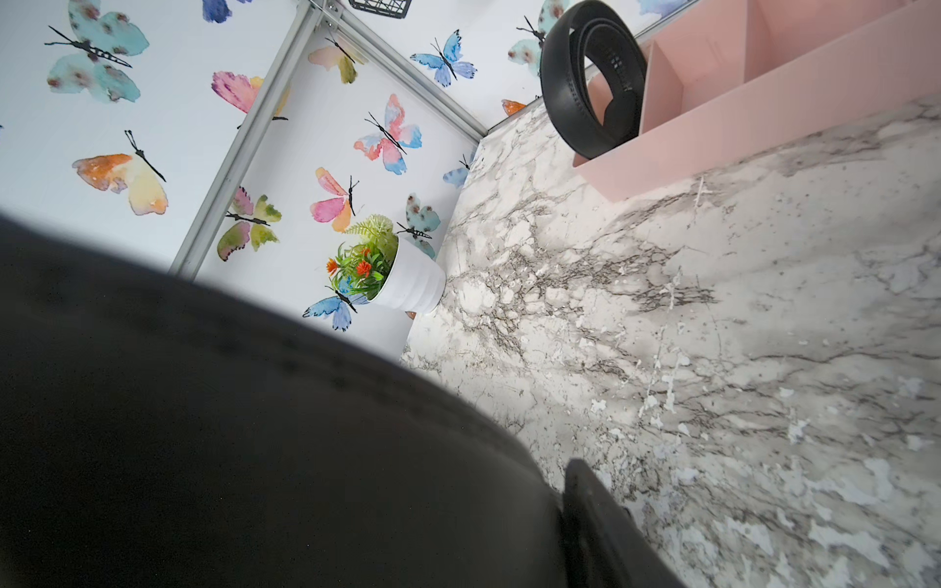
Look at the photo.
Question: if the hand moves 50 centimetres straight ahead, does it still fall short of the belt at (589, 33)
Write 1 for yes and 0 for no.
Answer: 0

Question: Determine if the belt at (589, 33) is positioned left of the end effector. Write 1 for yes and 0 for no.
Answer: 0

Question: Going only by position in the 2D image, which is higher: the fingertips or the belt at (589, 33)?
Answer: the belt at (589, 33)

